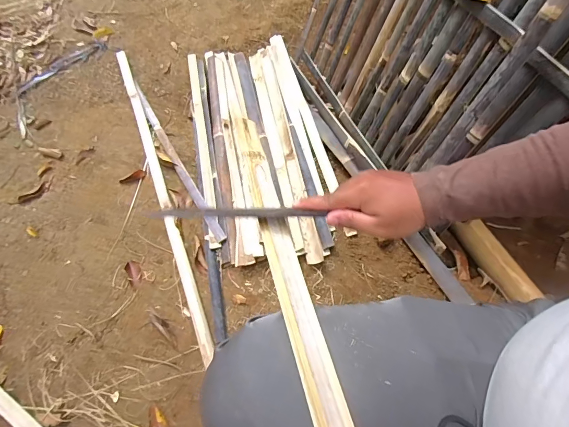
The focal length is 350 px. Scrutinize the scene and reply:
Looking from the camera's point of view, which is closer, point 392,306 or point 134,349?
point 392,306

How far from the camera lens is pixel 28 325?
0.891 meters

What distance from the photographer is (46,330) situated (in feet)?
2.901

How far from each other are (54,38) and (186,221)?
3.734ft

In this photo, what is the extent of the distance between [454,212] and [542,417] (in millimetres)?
207

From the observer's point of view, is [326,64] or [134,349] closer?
[134,349]

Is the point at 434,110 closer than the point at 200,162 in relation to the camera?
Yes

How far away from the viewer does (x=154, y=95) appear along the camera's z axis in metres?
1.316

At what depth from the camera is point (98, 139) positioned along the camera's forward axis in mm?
1214

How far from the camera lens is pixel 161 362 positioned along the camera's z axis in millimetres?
840

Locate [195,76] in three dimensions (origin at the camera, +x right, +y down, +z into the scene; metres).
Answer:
(-0.343, -0.528, 1.363)

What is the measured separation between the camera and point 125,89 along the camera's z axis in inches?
51.70

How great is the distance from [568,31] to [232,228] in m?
0.816

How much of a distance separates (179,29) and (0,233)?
3.443 ft

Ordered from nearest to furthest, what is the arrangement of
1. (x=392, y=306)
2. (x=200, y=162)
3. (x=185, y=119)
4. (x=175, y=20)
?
(x=392, y=306) < (x=200, y=162) < (x=185, y=119) < (x=175, y=20)

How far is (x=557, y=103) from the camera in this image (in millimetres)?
617

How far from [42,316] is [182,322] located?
367mm

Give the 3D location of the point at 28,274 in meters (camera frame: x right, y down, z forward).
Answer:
(-0.699, 0.166, 0.967)

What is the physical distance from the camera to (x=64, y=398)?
80.1 cm

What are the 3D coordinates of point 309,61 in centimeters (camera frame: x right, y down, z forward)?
(9.3, -55.7, 129.6)

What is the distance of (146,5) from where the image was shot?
64.26 inches

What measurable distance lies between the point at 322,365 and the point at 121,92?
132.1 cm

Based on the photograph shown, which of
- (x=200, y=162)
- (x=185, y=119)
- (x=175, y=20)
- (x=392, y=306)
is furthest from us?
(x=175, y=20)
